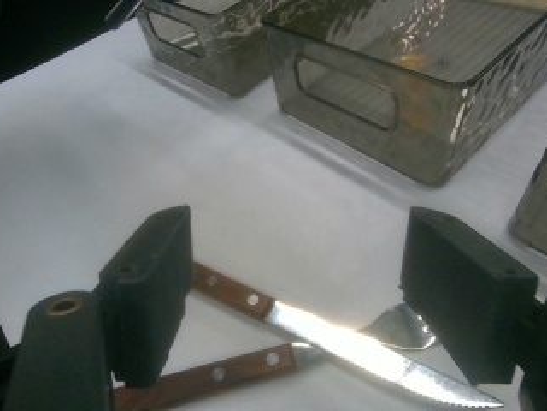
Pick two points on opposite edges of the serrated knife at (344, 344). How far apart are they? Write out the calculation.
Physical size ≈ 1.4 cm
Edge pixels: (338, 357), (351, 331)
Size in the image = √((351 − 338)² + (357 − 331)²) = 29 px
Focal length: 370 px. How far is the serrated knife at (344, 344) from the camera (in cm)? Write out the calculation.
Depth = focal length × physical size / size in the image = 370 × 1.4 / 29 = 17.9 cm
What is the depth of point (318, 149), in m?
0.279
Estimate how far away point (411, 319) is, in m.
0.185
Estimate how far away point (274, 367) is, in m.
0.173
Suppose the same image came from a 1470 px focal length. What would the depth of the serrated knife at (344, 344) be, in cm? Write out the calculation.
Depth = focal length × physical size / size in the image = 1470 × 1.4 / 29 = 71.0 cm
